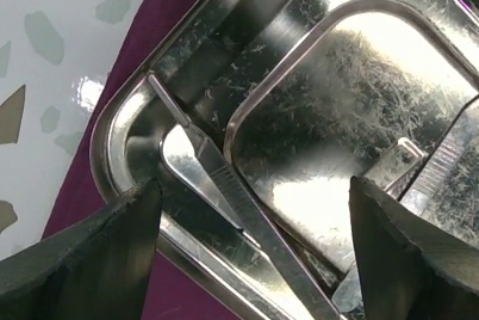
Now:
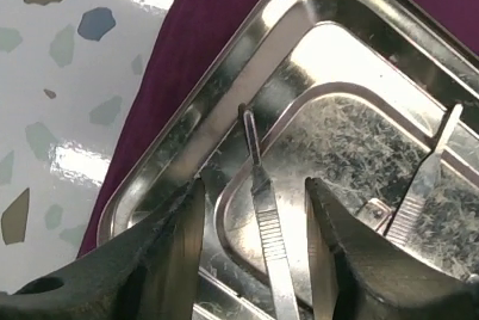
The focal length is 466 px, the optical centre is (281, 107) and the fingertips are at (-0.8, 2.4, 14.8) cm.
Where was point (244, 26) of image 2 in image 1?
out of view
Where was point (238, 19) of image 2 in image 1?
out of view
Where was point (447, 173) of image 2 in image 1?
out of view
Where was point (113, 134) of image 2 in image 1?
[119, 34]
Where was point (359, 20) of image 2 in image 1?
out of view
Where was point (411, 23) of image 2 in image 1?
out of view
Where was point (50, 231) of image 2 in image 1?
[45, 134]
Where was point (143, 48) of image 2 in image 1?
out of view
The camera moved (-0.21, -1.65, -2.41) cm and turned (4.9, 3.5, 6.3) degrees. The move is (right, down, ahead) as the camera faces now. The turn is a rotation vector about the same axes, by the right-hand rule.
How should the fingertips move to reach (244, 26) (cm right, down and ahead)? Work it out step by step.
In image 1: out of view, so can't triangulate
Depth ≈ 18.5 cm
Right of the camera = (x − centre x) × depth / focal length = (244 − 281) × 18.5 / 466 = -1.5 cm
Down from the camera = (y − centre y) × depth / focal length = (26 − 107) × 18.5 / 466 = -3.2 cm
From the fingertips = (right, down, depth) − fingertips = (-1.5, -3.2, 18.5) − (-0.8, 2.4, 14.8) = (-0.7, -5.6, 3.7) cm
Would closing now pinch that exact spot? no
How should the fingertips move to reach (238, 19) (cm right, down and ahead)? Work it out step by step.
In image 1: out of view, so can't triangulate
Depth ≈ 18.5 cm
Right of the camera = (x − centre x) × depth / focal length = (238 − 281) × 18.5 / 466 = -1.7 cm
Down from the camera = (y − centre y) × depth / focal length = (19 − 107) × 18.5 / 466 = -3.5 cm
From the fingertips = (right, down, depth) − fingertips = (-1.7, -3.5, 18.5) − (-0.8, 2.4, 14.8) = (-0.9, -5.9, 3.7) cm
Would closing now pinch that exact spot? no
